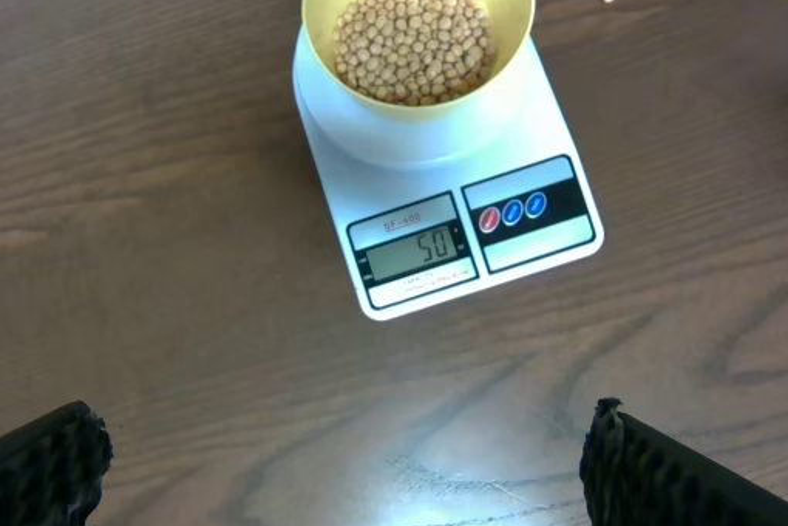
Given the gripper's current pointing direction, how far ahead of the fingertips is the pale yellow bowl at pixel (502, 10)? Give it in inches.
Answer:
Roughly 9.5in
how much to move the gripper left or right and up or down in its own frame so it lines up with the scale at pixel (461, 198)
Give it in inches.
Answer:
2.7in to the right; 1.0in down
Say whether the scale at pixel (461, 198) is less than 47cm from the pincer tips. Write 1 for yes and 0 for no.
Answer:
1
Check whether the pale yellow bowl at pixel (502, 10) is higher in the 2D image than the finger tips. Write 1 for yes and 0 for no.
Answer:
1
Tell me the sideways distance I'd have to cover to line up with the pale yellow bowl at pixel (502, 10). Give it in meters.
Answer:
0.085m to the right
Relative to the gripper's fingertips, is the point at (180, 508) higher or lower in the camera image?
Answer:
Lower
